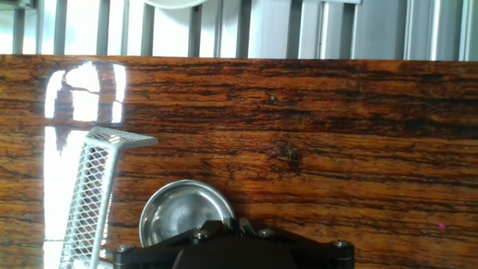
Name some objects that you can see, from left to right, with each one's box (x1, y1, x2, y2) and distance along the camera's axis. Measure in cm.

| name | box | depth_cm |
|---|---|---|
| white wire mesh rack | [60, 127, 158, 268] | 22.1 |
| silver metal bowl | [140, 180, 235, 247] | 25.8 |

